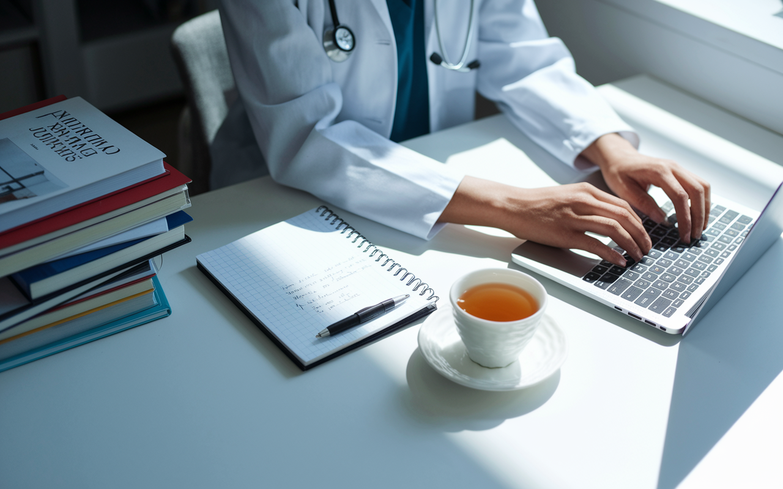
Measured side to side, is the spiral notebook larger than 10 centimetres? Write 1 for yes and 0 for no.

1

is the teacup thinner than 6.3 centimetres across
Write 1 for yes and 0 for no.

0

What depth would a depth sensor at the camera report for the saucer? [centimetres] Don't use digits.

Eighty-eight centimetres.

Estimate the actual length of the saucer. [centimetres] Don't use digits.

Fifteen centimetres.

